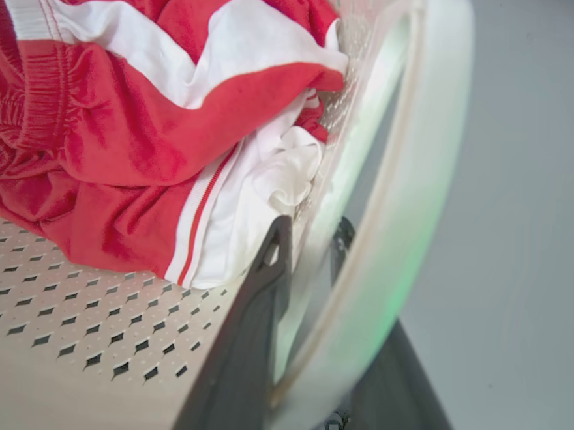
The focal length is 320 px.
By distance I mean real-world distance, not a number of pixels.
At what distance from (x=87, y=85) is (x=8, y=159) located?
8.1cm

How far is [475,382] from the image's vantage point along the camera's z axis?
38.2cm

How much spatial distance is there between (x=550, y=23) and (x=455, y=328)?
374 millimetres

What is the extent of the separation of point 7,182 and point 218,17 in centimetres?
17.9

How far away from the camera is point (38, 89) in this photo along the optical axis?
0.596 ft

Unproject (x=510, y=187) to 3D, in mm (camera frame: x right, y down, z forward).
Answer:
(266, -33, 366)

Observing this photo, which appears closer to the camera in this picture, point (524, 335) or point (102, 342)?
point (102, 342)

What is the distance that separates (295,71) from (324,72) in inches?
0.64

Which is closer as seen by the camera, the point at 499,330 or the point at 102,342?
the point at 102,342

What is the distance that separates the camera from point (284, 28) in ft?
0.550

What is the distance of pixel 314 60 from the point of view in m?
0.165

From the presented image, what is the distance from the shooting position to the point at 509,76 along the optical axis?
351 millimetres

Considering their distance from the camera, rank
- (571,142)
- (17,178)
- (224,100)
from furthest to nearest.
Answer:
(571,142), (17,178), (224,100)

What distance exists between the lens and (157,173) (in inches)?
7.27

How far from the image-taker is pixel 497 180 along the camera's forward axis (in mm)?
367

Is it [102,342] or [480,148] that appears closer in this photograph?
[102,342]

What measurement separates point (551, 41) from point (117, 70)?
447mm

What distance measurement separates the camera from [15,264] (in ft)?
0.651

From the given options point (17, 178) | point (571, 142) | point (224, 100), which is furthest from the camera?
point (571, 142)

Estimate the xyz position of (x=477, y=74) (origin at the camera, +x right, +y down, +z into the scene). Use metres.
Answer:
(0.220, -0.162, 0.352)

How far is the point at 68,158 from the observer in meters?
0.194

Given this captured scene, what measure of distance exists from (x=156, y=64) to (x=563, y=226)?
0.456 metres

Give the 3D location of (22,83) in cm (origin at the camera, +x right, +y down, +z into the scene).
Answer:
(-15.9, -7.9, 19.3)
